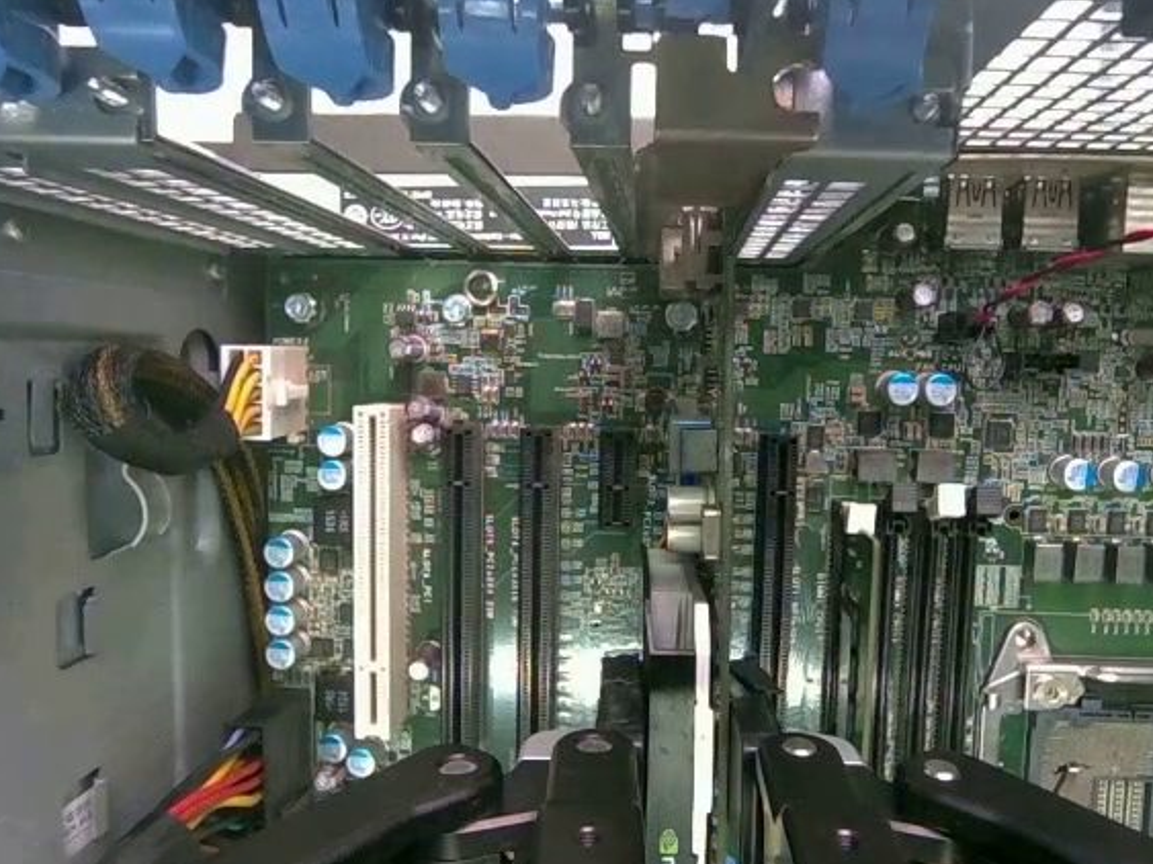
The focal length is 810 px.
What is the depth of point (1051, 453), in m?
0.207
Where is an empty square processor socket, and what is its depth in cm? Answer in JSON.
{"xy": [1129, 748], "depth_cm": 21.1}
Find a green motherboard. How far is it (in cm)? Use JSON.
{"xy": [500, 336], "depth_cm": 21.0}
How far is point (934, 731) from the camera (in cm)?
21.2
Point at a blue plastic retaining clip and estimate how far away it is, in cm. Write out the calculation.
Pixel: (318, 11)
Edge pixels: (265, 31), (382, 3)
Size in the image = √((382 − 265)² + (31 − 3)²) = 120 px
True size ≈ 1.3 cm
Depth = focal length × true size ÷ size in the image = 810 × 1.3 ÷ 120 = 8.8 cm
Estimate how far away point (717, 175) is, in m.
0.116
